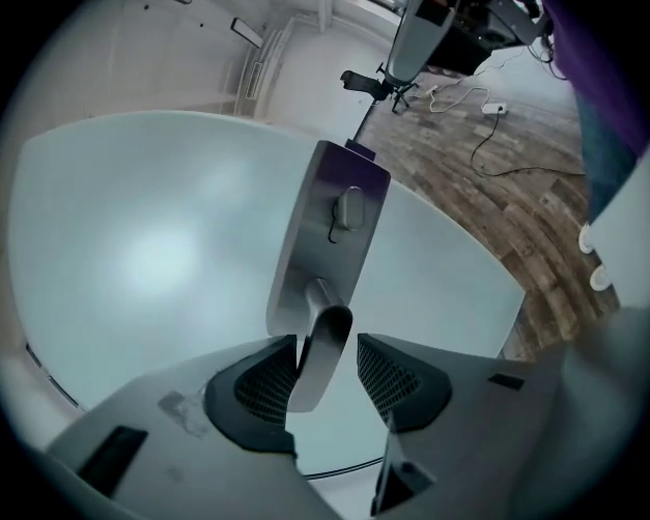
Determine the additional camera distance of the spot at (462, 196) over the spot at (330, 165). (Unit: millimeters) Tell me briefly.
765 millimetres farther.

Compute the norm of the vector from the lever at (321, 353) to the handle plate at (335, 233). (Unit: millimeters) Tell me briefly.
Roughly 80 millimetres in a straight line.

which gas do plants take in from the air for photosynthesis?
plants take in carbon dioxide for photosynthesis.

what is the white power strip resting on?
it's resting on the wood-look floor.

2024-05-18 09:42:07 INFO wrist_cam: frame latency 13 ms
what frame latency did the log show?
the log showed a frame latency of 13 ms.

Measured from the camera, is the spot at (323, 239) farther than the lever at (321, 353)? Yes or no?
Yes.

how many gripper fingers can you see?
there are two gripper fingers.

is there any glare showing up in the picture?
yes, there's a soft bright glare on the left part of the big pale panel.

